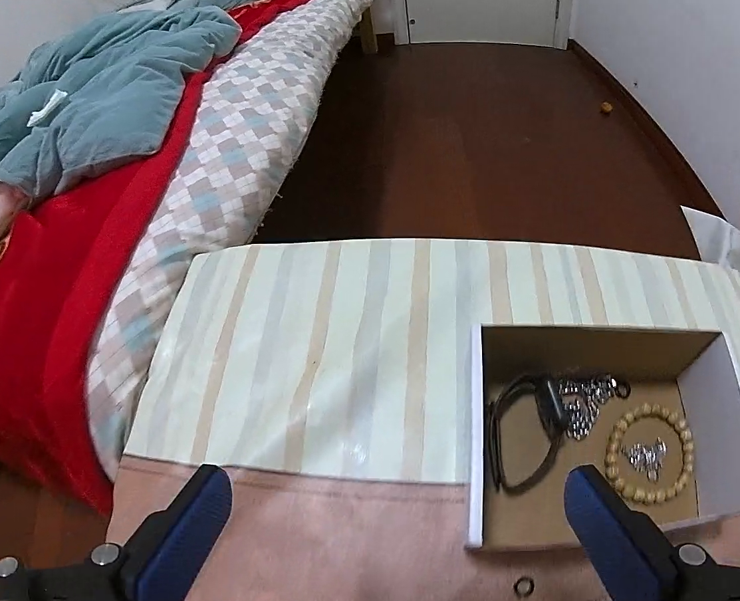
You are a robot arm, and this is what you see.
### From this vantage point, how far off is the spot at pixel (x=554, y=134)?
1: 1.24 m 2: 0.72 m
1: 1.24 m

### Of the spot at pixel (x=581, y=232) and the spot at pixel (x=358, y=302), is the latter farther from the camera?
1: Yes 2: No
2: No

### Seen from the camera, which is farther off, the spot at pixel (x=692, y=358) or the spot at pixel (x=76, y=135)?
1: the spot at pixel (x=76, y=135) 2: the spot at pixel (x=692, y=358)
1: the spot at pixel (x=76, y=135)

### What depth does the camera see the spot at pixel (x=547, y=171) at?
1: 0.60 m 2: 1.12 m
2: 1.12 m

